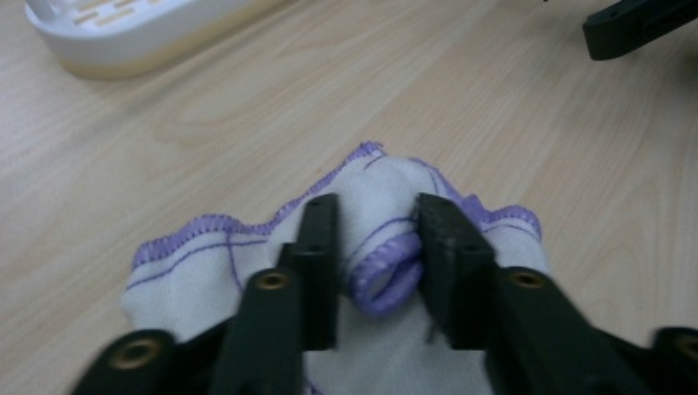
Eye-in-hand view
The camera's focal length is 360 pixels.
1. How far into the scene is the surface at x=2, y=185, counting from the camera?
147 mm
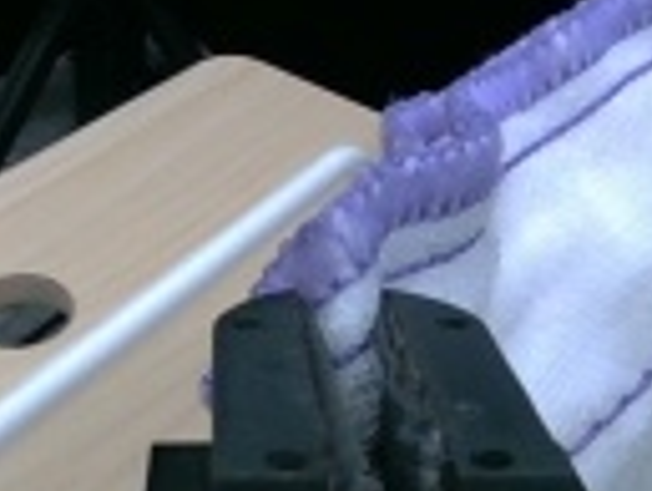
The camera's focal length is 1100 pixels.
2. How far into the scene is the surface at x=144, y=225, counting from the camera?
538 mm
